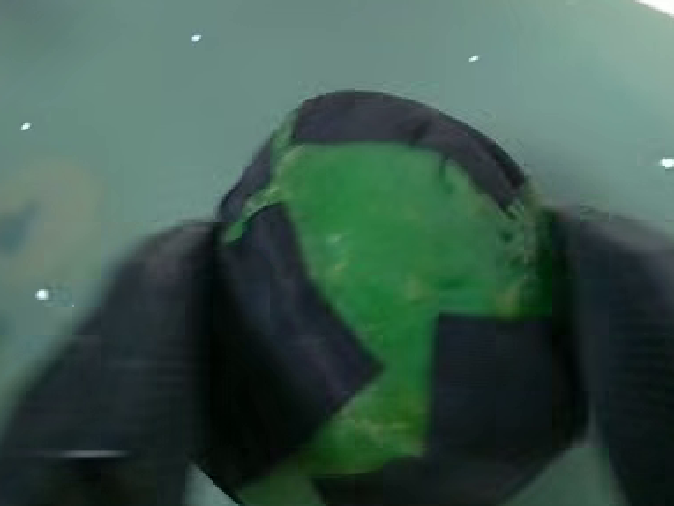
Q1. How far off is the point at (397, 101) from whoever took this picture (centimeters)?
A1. 9.5 cm.

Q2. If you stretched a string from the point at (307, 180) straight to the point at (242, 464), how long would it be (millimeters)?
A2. 34 mm.

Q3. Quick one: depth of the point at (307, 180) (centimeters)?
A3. 8.3 cm.

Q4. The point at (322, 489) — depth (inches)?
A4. 3.0 in.

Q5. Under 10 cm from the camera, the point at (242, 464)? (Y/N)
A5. Y.

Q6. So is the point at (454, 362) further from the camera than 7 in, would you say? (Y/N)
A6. N.

